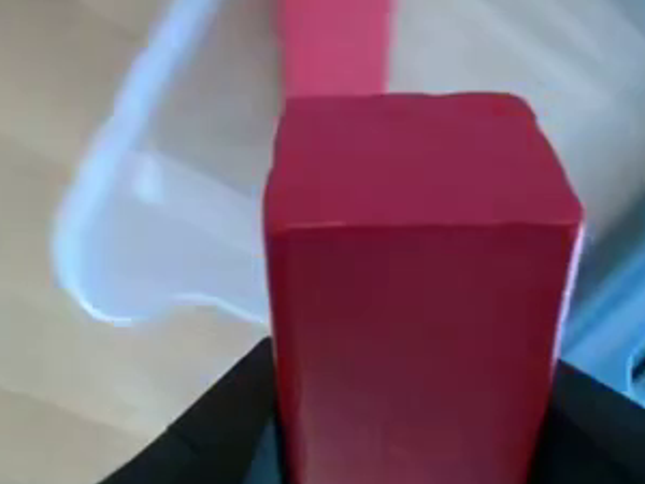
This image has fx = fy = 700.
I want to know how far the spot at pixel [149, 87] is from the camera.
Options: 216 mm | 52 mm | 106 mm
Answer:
216 mm
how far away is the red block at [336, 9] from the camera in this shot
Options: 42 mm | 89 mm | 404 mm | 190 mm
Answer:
190 mm
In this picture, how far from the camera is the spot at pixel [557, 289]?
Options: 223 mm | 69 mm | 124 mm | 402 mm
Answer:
69 mm
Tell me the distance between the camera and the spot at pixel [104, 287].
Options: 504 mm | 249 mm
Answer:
249 mm
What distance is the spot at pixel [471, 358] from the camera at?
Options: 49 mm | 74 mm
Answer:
74 mm
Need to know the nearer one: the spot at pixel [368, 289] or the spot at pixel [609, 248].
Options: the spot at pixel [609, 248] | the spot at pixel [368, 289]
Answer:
the spot at pixel [368, 289]
